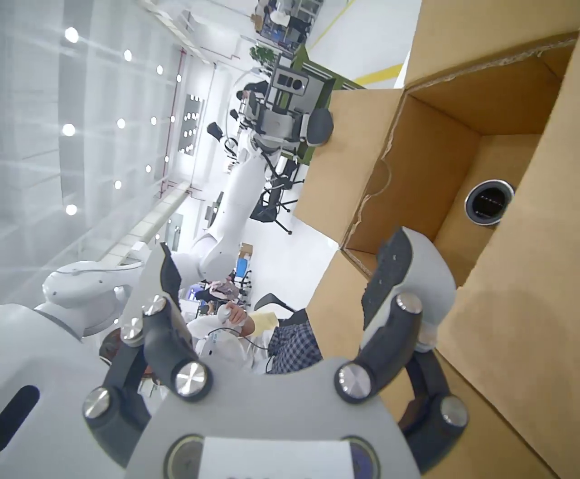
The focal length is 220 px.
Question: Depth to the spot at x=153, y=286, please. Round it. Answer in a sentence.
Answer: In camera coordinates, the spot at x=153, y=286 has a depth of 9 centimeters.

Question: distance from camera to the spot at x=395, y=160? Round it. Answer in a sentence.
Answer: Seen from the camera, the spot at x=395, y=160 lies at a depth of 29 centimeters.

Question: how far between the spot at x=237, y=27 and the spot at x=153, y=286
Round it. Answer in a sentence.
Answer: Taking depth into account, the spot at x=237, y=27 and the spot at x=153, y=286 are 654 centimeters apart.

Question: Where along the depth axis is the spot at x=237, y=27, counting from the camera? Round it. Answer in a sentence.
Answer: The distance from the camera to the spot at x=237, y=27 comes out to 464 centimeters.

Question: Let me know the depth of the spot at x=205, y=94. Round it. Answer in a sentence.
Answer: From the viewpoint of this photo, the spot at x=205, y=94 is 546 centimeters away.

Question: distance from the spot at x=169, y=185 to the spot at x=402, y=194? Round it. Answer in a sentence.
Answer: Going straight from the spot at x=169, y=185 to the spot at x=402, y=194 covers 648 centimeters.

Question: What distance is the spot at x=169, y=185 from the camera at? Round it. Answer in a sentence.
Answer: The spot at x=169, y=185 has a depth from the camera of 584 centimeters.

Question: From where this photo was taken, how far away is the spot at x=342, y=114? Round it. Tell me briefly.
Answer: The depth at the spot at x=342, y=114 is 37 centimeters.

